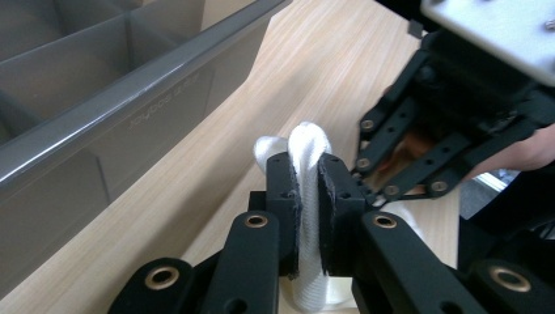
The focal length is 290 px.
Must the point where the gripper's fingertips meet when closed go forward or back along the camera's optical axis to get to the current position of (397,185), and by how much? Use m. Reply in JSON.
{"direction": "forward", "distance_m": 0.035}

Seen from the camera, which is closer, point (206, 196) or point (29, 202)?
point (29, 202)

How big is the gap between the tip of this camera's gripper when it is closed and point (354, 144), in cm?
13.0

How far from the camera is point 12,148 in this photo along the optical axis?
7.0 cm

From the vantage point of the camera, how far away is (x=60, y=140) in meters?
0.08

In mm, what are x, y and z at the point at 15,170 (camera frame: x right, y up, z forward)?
(-64, -3, 68)

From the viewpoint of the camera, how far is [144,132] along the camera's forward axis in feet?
0.42

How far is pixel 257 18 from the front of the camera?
0.14 m

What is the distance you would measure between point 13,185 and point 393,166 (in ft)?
0.57

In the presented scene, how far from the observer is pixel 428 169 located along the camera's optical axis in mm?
144

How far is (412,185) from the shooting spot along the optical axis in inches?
5.72

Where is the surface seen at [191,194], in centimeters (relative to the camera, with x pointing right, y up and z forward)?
(-5.0, -2.1, 16.4)

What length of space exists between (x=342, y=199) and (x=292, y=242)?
0.02 m

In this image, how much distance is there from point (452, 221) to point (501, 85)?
0.13 m

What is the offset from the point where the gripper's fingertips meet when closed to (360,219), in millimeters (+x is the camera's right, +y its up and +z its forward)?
(11, -8, -42)

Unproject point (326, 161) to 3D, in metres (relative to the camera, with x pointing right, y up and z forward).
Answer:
(0.016, -0.001, 0.095)

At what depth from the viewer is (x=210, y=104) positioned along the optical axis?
0.18 m

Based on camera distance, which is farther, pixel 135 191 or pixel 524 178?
pixel 524 178

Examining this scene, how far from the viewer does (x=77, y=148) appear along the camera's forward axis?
8.0cm

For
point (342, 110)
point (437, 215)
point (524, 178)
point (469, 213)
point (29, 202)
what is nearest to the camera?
point (29, 202)

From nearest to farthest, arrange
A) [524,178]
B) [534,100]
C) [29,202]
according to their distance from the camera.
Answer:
[29,202] → [534,100] → [524,178]

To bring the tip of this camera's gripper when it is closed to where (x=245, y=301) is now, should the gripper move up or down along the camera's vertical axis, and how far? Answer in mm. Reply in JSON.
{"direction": "down", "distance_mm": 17}

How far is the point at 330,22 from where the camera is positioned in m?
0.34

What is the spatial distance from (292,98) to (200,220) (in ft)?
0.42

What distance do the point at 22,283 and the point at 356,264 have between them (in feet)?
0.45

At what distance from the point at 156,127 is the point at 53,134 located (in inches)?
2.32
